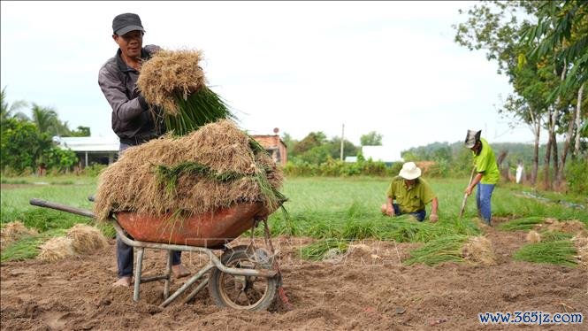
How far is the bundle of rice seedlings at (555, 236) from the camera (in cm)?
603.1
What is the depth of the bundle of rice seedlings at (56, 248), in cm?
584.8
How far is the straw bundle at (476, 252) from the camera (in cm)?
498.8
